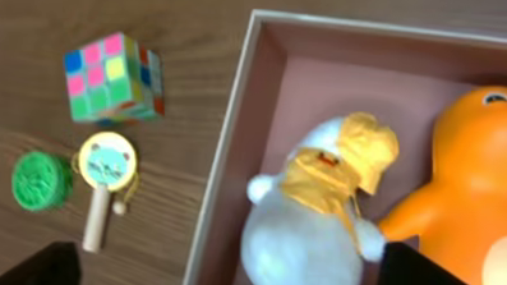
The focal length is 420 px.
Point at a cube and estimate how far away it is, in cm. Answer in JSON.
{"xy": [111, 67], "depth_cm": 31.9}
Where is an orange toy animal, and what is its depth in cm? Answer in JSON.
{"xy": [499, 143], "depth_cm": 21.4}
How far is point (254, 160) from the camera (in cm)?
30.2
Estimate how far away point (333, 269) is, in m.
0.233
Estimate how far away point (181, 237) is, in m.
0.337
